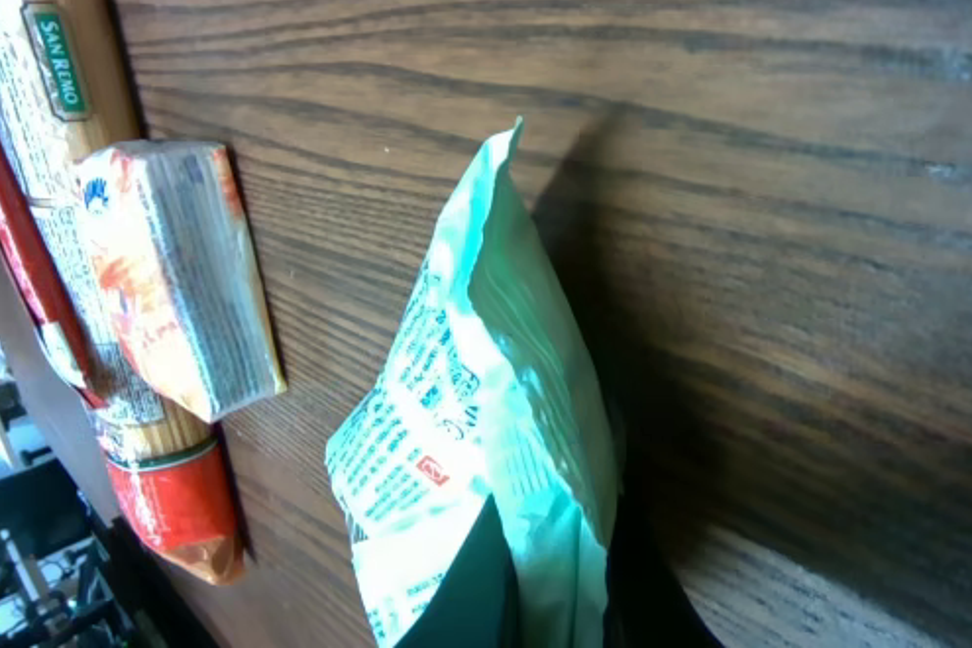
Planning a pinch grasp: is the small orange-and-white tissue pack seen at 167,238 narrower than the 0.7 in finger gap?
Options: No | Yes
No
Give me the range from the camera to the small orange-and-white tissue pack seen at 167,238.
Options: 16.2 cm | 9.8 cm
16.2 cm
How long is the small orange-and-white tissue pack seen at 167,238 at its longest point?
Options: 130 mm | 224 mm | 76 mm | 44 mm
76 mm
